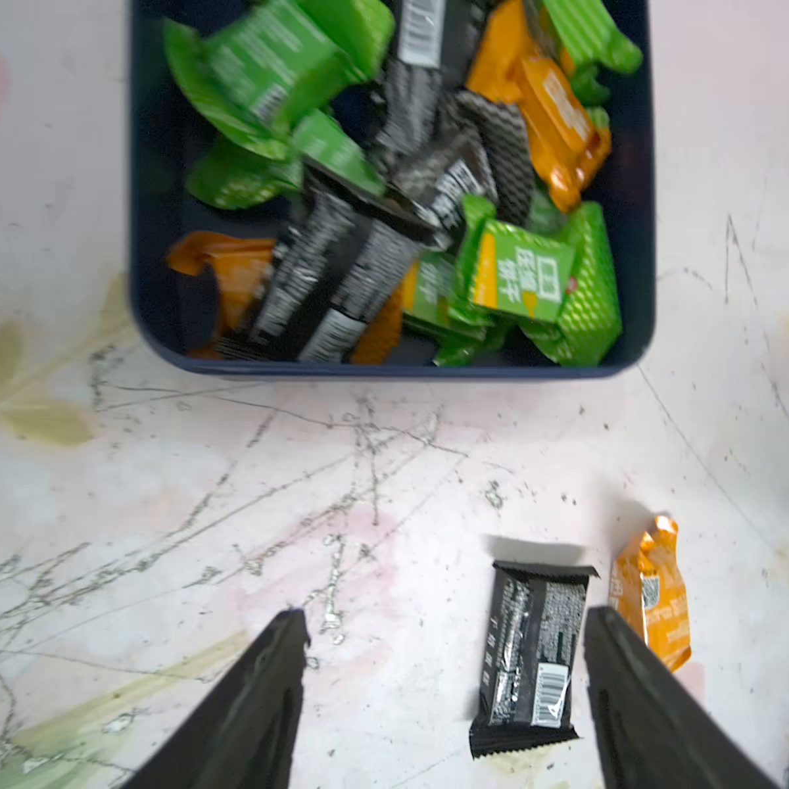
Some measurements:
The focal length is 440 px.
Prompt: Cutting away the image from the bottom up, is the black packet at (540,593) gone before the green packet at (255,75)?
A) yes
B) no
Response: A) yes

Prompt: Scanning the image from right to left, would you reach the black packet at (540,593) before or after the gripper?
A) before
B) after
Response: A) before

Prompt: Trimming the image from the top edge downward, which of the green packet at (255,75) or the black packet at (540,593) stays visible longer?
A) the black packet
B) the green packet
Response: A) the black packet

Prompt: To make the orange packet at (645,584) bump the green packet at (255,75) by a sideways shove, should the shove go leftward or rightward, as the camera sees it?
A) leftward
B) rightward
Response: A) leftward

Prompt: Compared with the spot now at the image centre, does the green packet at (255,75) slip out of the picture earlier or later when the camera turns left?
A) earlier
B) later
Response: B) later

